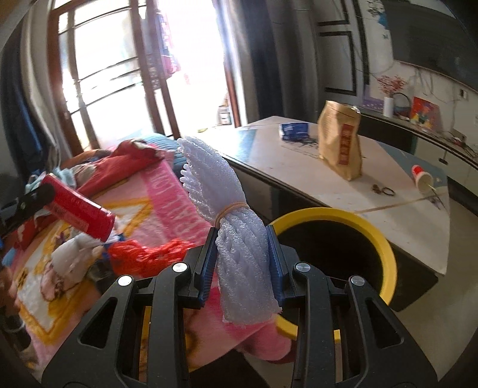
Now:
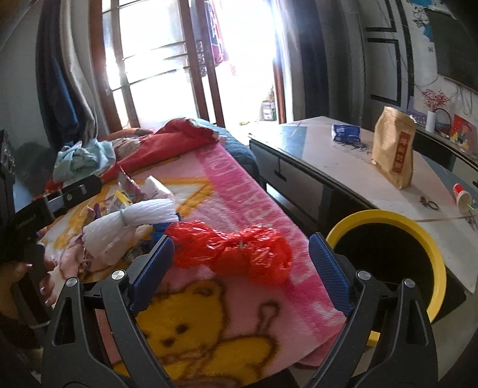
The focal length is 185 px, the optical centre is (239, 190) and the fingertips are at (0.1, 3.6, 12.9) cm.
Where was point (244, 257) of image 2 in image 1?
[161, 267]
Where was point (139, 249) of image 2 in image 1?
[96, 266]
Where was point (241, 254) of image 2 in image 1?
[160, 264]
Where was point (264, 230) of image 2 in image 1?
[178, 243]
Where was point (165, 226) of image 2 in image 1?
[108, 246]
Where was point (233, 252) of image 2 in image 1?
[154, 264]
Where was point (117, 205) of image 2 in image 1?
[76, 232]
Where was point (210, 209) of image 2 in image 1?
[149, 227]
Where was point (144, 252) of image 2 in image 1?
[100, 269]
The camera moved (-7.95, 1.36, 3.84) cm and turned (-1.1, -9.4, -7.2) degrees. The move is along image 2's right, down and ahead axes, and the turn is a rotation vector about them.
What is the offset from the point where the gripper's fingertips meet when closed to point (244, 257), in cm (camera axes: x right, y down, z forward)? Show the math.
In image 1: (161, 267)
Lens distortion: too large to triangulate
Estimated depth ≈ 18.3 cm
Right of the camera ≈ 0.5 cm
Down from the camera ≈ 7.0 cm
Offset = (right, down, depth) − fingertips = (0.5, 7.0, 18.3) − (0.1, 3.6, 12.9) = (0.4, 3.4, 5.4) cm
If I closed now, would that point be between the fingertips? no
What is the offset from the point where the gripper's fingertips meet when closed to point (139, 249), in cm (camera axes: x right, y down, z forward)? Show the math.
In image 1: (96, 266)
Lens distortion: too large to triangulate
Estimated depth ≈ 23.0 cm
Right of the camera ≈ -14.5 cm
Down from the camera ≈ 8.5 cm
Offset = (right, down, depth) − fingertips = (-14.5, 8.5, 23.0) − (0.1, 3.6, 12.9) = (-14.6, 4.9, 10.1) cm
If I closed now, would that point be between the fingertips? no
